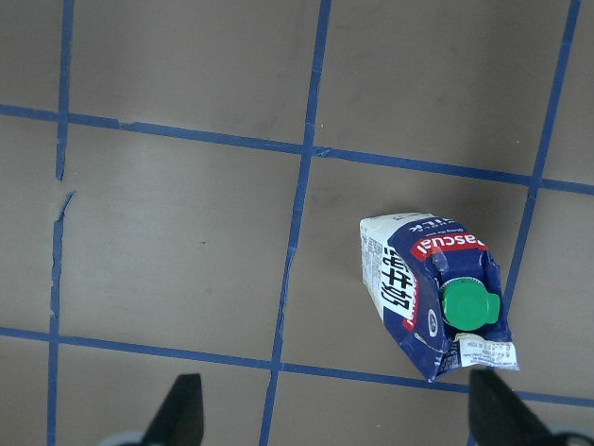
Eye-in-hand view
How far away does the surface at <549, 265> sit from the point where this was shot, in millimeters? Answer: 465 mm
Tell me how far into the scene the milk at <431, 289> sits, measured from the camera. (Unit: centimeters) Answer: 28.0 cm
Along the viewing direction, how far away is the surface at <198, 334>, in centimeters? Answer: 48.2 cm
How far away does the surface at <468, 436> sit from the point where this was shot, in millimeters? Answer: 504 mm
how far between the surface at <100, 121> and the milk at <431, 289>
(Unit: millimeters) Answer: 354 mm
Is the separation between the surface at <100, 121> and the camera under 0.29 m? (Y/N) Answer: N
